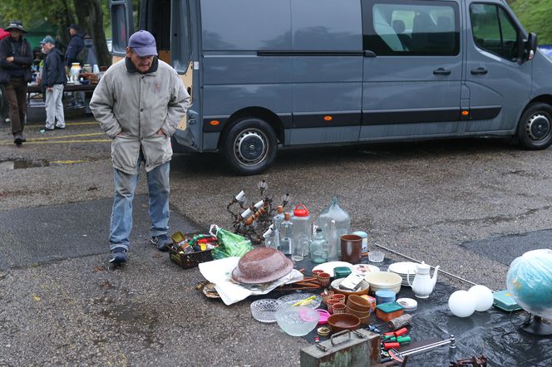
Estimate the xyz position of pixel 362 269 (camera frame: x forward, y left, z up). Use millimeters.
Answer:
(5133, -700, -694)

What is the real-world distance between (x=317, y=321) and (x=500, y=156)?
6.84 m

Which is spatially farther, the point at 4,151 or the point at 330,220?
the point at 4,151

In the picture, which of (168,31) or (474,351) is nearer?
(474,351)

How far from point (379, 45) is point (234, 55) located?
221 centimetres

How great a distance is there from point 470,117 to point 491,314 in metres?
5.97

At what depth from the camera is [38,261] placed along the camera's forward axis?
18.1 feet

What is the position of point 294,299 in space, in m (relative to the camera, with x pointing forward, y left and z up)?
(4.66, -0.14, -0.85)

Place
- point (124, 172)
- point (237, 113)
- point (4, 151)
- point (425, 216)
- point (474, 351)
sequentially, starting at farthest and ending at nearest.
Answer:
point (4, 151)
point (237, 113)
point (425, 216)
point (124, 172)
point (474, 351)

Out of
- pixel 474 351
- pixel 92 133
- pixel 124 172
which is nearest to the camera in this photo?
pixel 474 351

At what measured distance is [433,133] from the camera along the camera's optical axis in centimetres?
969

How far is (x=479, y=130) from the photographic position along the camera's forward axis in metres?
9.98

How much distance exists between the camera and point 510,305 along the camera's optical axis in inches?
172

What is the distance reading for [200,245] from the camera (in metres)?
5.55

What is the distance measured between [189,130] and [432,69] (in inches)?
148

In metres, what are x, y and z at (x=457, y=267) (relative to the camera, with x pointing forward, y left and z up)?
(5.30, -1.51, -0.70)

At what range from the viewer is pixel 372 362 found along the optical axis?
139 inches

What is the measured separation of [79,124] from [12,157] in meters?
4.12

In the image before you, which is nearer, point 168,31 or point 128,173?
point 128,173

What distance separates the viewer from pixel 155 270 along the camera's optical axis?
209 inches

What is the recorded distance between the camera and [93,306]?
4.60 m

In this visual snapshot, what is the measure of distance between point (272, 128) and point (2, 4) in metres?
27.8

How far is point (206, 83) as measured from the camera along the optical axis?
813 centimetres
